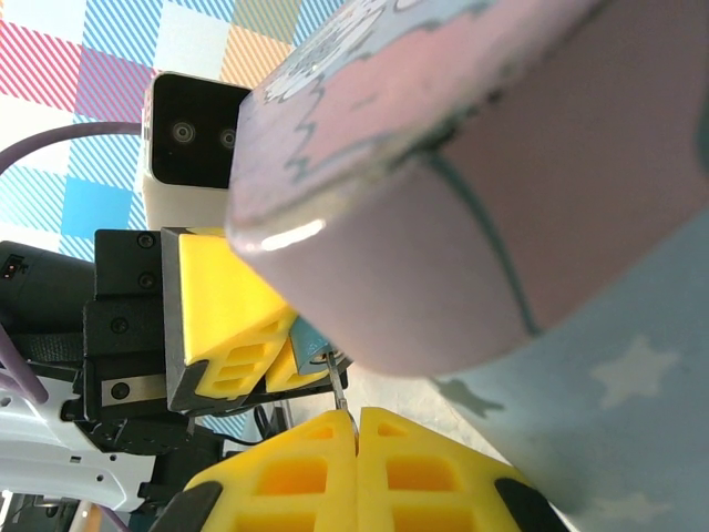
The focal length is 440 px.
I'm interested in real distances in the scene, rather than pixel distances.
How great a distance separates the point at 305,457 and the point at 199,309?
0.171ft

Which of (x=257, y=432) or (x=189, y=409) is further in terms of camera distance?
(x=257, y=432)

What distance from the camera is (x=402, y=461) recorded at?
0.232 ft

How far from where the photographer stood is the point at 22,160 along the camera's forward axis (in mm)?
586

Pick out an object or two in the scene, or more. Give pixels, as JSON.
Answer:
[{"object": "key", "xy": [337, 390]}, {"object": "padlock", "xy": [306, 330]}]

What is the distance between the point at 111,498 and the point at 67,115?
487mm

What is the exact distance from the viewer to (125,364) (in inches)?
6.23

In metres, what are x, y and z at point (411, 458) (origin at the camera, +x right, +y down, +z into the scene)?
(0.010, 0.031, 0.071)

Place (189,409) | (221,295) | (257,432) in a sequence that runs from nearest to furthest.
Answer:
(221,295) → (189,409) → (257,432)

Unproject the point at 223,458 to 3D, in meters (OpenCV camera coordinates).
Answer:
(-0.138, 0.209, 0.475)

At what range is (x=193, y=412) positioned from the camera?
14.3 centimetres

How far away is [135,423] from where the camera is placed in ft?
0.81

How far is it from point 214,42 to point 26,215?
360mm

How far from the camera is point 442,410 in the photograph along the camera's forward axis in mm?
229

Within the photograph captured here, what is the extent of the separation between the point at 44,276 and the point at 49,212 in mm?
504

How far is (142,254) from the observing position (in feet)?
0.53

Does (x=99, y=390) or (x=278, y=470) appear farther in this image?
(x=99, y=390)

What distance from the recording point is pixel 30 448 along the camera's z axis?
351 millimetres
